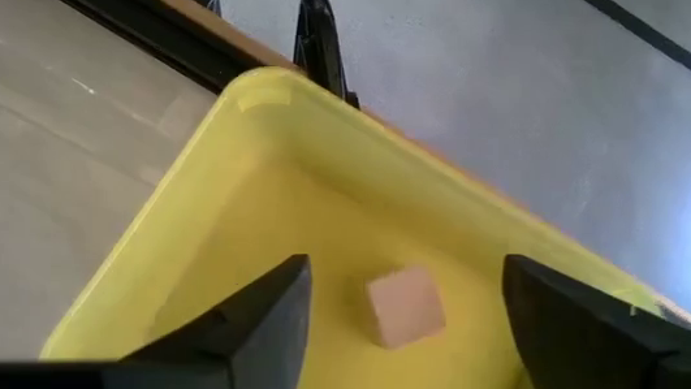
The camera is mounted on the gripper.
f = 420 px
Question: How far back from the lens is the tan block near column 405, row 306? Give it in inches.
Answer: 6.9 inches.

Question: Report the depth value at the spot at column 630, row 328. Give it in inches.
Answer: 2.5 inches.

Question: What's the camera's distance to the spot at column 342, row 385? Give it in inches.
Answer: 7.6 inches.

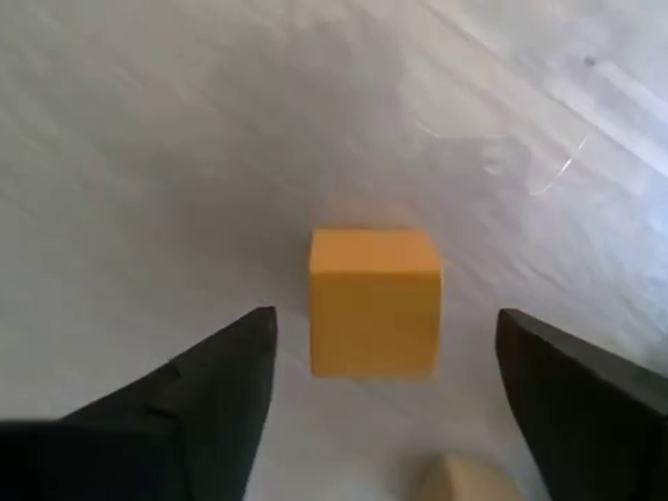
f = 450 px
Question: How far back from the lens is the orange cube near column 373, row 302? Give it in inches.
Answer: 3.9 inches.

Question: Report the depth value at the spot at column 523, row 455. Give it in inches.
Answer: 6.2 inches.

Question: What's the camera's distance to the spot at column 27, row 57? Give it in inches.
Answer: 4.7 inches.

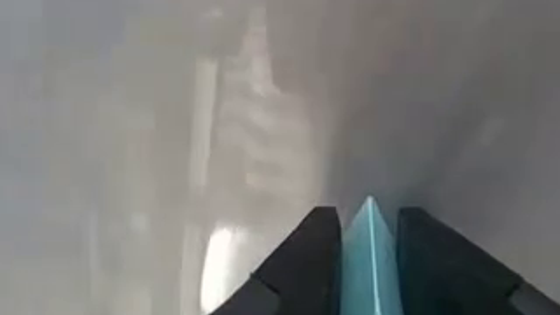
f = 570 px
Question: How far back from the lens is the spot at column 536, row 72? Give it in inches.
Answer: 3.6 inches.

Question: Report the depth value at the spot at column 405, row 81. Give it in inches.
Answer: 3.8 inches.

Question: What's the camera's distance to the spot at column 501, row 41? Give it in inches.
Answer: 3.6 inches.

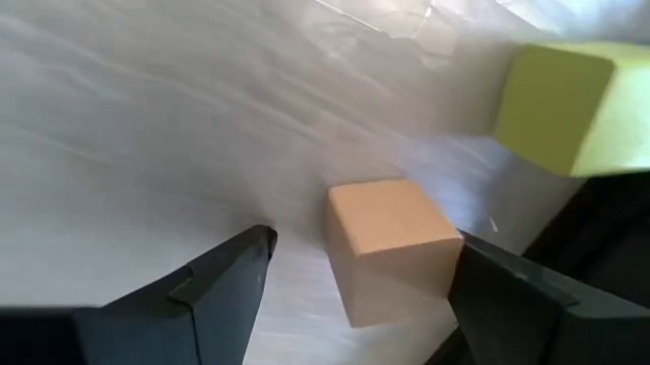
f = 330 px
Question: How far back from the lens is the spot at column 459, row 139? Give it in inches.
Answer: 4.1 inches.

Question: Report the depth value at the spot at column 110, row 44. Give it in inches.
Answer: 3.0 inches.

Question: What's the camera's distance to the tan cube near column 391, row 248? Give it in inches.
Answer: 3.2 inches.

